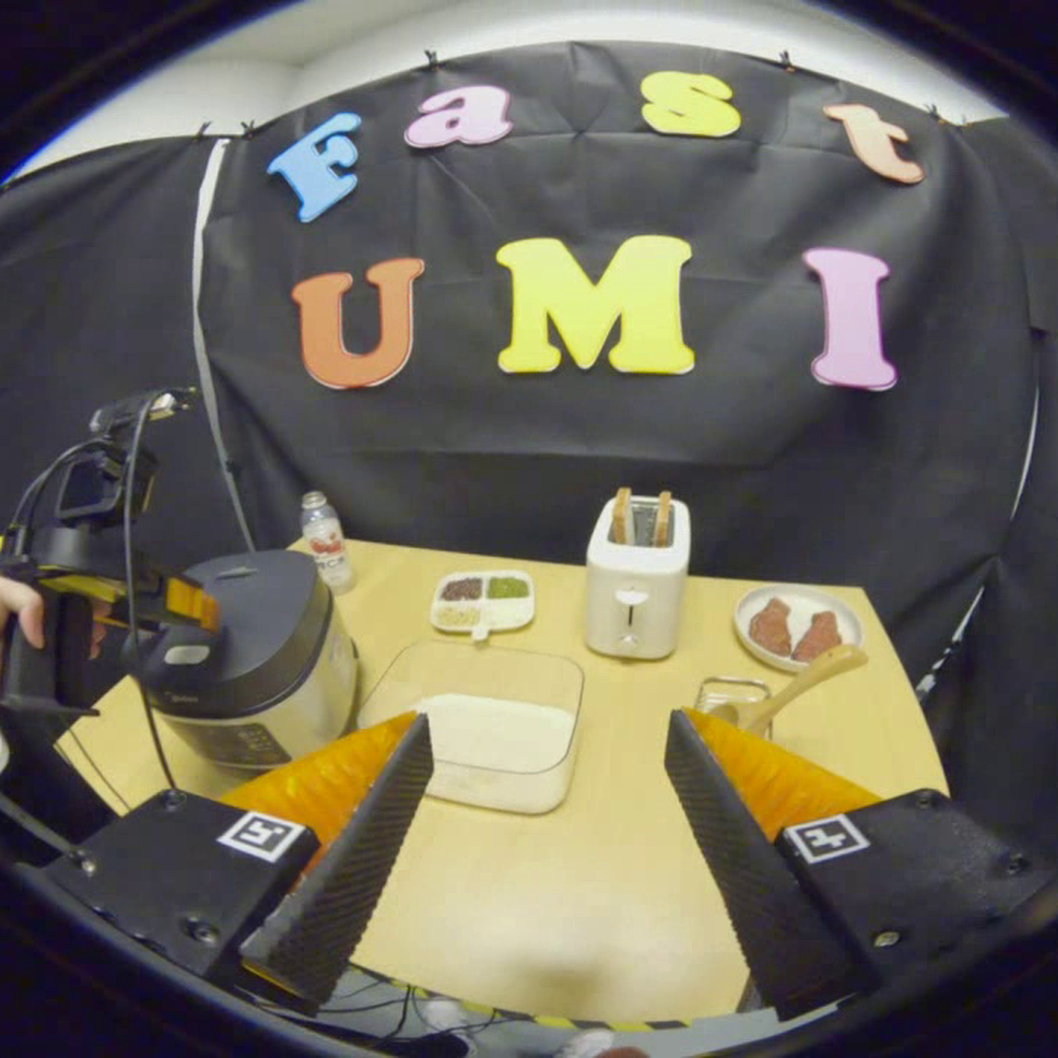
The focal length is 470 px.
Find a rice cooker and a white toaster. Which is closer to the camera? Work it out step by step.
Rice cooker: at (249, 685), depth ≈ 31.4 cm
White toaster: at (634, 570), depth ≈ 54.2 cm
Depths: 31.4 < 54.2
Closer to the camera: rice cooker
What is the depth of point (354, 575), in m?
0.79
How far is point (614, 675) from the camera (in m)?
0.58
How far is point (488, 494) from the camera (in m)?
0.93
